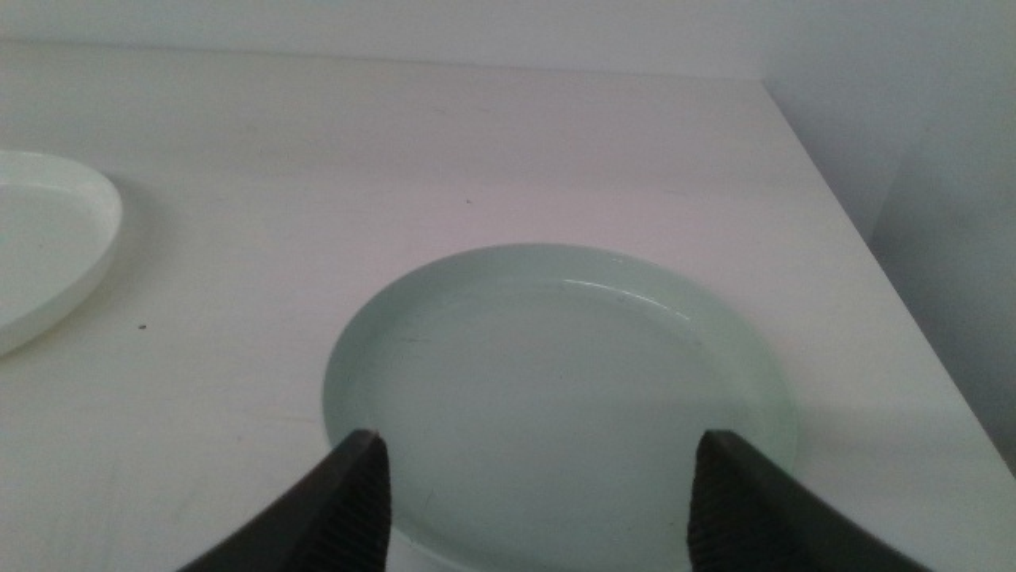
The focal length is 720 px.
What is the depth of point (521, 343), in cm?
33.3
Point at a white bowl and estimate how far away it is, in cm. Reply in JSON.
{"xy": [38, 239], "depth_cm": 37.5}
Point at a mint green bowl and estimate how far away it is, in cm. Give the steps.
Location: (554, 382)
Edge pixels: (323, 408), (794, 408)
Span in the image = 794 - 323 = 471 px
Actual span ~ 18.8 cm
Depth = focal length * actual span / span in the image = 720 * 18.8 / 471 = 28.7 cm
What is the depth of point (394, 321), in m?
0.34
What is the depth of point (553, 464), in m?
0.28
